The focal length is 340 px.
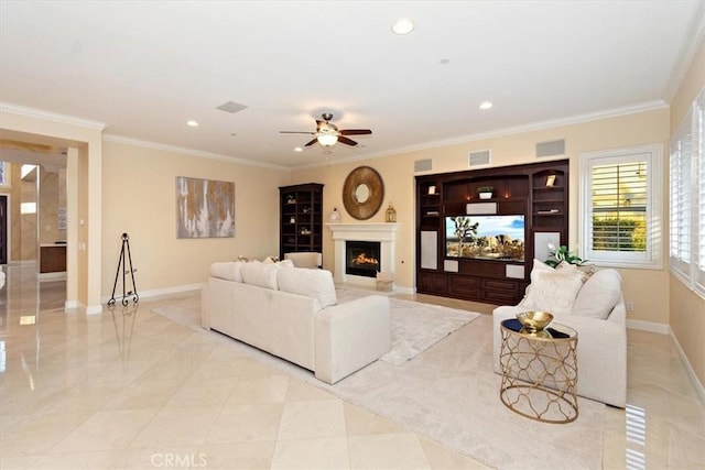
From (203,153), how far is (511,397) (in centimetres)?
686

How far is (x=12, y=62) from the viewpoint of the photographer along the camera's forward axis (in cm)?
320

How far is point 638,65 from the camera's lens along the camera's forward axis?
332cm

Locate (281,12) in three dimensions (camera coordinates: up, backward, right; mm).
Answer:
(1638, -2486, -523)

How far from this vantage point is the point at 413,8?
8.01 ft

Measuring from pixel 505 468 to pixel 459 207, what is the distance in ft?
15.8

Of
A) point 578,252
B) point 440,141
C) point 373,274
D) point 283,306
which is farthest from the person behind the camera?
point 373,274

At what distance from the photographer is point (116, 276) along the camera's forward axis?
232 inches

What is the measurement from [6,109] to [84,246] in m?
2.03

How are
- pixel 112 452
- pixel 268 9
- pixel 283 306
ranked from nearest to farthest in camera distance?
pixel 112 452
pixel 268 9
pixel 283 306

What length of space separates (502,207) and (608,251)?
1.60 meters

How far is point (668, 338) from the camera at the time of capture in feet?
13.3

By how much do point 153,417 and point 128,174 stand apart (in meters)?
5.15

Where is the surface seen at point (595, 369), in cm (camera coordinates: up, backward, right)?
(-101, -254, 182)

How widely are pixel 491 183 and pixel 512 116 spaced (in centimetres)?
138

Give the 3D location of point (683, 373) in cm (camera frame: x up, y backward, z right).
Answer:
(-126, -306, 300)

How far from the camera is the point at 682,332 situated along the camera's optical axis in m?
3.46

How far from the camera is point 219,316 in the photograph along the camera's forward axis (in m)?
4.03

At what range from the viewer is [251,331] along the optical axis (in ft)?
11.8

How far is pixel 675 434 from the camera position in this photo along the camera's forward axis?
7.16 feet

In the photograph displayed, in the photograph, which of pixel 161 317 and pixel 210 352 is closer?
pixel 210 352

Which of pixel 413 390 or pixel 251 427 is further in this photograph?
pixel 413 390

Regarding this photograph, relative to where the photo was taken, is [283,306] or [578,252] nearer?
[283,306]
